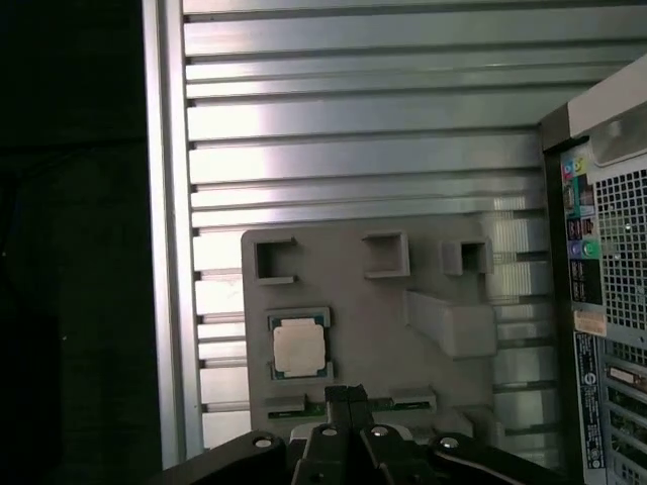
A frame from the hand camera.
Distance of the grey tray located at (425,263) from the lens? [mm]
362 mm
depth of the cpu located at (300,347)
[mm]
341 mm
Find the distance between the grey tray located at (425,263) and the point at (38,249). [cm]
124 cm
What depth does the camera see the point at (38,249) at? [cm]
118 cm
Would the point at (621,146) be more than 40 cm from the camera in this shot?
no
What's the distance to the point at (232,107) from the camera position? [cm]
37 cm
